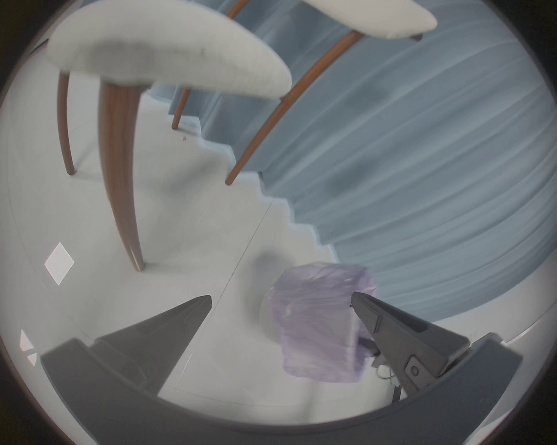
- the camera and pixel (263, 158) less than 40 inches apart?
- Yes
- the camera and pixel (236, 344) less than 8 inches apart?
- No
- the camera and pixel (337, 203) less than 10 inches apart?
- No
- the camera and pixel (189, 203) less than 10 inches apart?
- No
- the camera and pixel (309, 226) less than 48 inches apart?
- Yes
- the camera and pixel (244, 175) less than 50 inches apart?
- Yes
